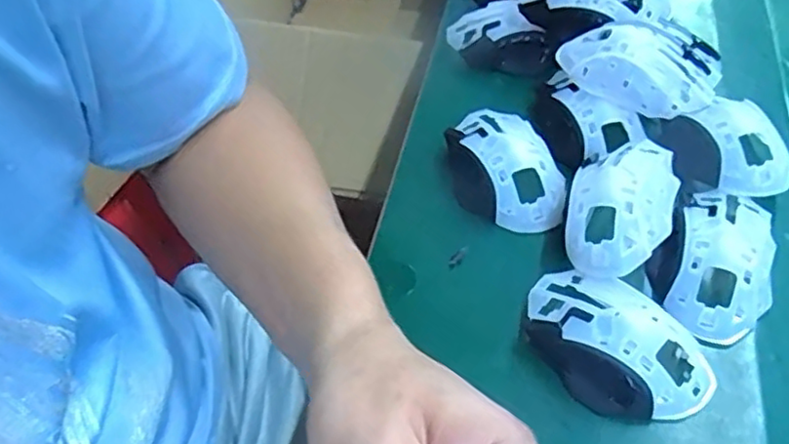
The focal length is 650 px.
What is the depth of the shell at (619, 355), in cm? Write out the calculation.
Endpoints: (543, 275), (686, 418)
Actual size ≈ 12.0 cm
Apparent size = √((686 − 543)² + (418 − 275)²) = 202 px
Distance from the camera = focal length × actual size ÷ apparent size = 650 × 12.0 ÷ 202 = 38.6 cm
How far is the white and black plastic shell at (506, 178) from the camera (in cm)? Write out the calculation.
Endpoints: (510, 113), (510, 231)
Actual size ≈ 8.6 cm
Apparent size = 231 − 113 = 118 px
Distance from the camera = focal length × actual size ÷ apparent size = 650 × 8.6 ÷ 118 = 47.4 cm
